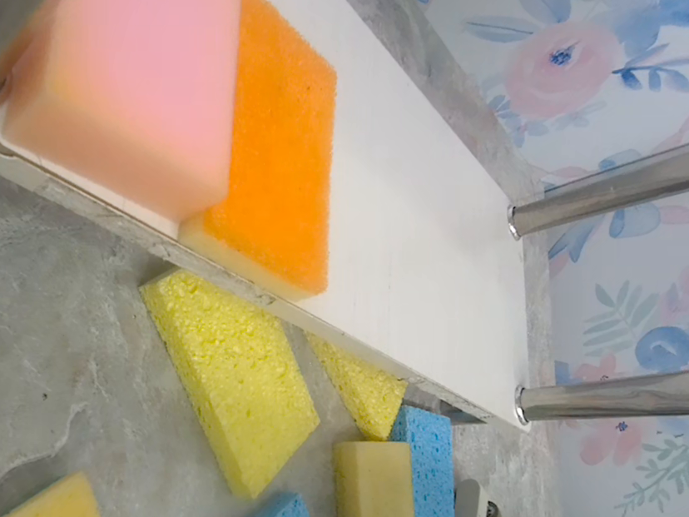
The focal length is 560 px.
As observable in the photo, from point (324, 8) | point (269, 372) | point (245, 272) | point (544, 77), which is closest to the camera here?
point (245, 272)

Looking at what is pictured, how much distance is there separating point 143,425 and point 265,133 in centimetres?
13.9

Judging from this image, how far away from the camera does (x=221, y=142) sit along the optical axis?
0.202 m

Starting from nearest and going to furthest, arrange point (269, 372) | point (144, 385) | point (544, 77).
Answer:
1. point (144, 385)
2. point (269, 372)
3. point (544, 77)

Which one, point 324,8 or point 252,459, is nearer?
point 252,459

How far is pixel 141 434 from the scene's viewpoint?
248mm

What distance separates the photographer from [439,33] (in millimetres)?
715

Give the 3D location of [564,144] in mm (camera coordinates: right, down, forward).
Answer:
(287, -137, 878)

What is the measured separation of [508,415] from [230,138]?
342 millimetres

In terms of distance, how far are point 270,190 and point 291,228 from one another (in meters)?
0.018

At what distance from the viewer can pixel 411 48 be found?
0.615 metres

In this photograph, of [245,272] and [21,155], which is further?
[245,272]

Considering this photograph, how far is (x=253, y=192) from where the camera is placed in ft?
0.741

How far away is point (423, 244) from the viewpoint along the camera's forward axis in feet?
1.300

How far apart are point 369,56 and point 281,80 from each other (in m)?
0.137

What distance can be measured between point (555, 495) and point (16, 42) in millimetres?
743

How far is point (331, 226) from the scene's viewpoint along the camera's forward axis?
0.309 meters

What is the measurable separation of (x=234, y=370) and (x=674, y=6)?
641 mm

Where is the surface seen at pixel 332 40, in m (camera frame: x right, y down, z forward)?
(-0.012, -0.115, 0.349)

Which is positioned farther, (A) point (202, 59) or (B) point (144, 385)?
(B) point (144, 385)

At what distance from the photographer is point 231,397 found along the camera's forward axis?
283 mm

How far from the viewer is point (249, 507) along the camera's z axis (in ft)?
0.969

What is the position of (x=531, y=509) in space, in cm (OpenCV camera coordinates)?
(20.2, 26.6, 64.6)
